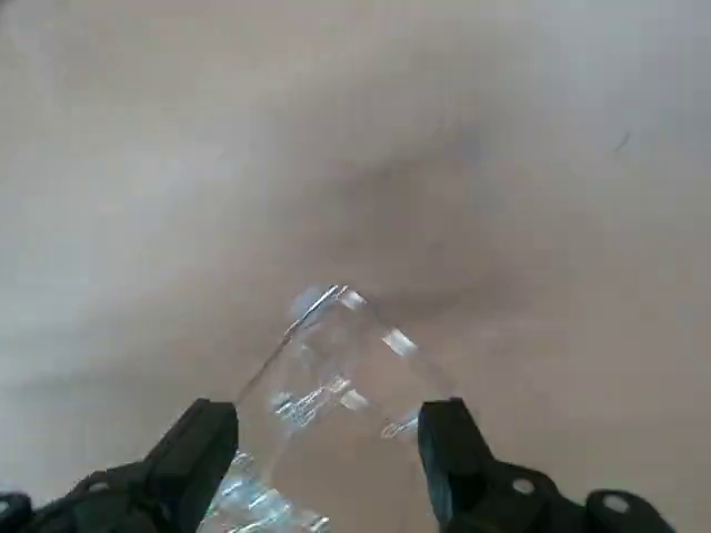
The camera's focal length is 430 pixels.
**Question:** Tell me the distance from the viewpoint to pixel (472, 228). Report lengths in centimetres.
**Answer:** From the lens, pixel (472, 228) is about 42.0 centimetres away.

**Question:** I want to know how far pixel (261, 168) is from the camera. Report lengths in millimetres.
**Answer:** The estimated depth of pixel (261, 168) from the camera is 452 millimetres.

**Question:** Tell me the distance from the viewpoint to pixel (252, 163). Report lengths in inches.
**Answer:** From the viewpoint of this photo, pixel (252, 163) is 17.8 inches away.

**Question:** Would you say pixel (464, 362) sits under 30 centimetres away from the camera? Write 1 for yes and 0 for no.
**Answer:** 0

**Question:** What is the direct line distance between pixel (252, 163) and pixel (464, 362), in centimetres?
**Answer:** The distance from pixel (252, 163) to pixel (464, 362) is 32.1 centimetres.

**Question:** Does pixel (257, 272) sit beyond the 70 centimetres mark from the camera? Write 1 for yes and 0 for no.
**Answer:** 0

